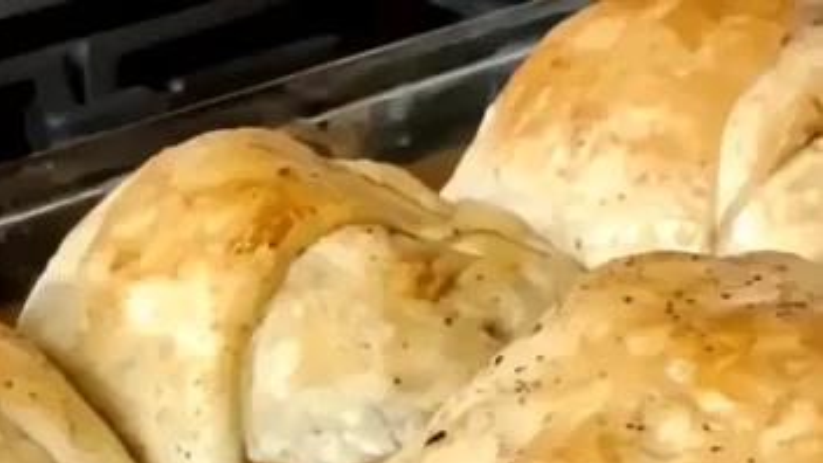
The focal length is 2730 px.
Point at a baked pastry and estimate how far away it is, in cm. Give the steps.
Location: (281, 312)
Edges: (29, 335), (571, 279)
Span in pixels = sqrt((571 - 29)^2 + (335 - 279)^2) = 545 px
True span: about 10.0 cm
Depth = focal length * true span / span in pixels = 2730 * 10.0 / 545 = 50.1 cm
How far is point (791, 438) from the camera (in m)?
0.422
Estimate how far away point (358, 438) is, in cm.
50.6
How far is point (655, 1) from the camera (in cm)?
54.8
